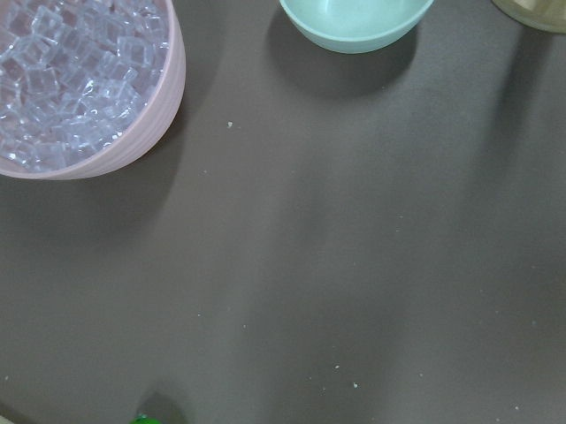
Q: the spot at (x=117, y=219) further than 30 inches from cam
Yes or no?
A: No
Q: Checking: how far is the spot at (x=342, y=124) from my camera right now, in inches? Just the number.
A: 14
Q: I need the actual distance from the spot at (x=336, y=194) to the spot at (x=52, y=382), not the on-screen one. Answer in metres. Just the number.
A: 0.30
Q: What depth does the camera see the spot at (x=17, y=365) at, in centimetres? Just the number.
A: 37
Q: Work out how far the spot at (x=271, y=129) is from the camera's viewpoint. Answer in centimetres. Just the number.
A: 37
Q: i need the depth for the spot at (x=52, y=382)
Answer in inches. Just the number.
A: 14
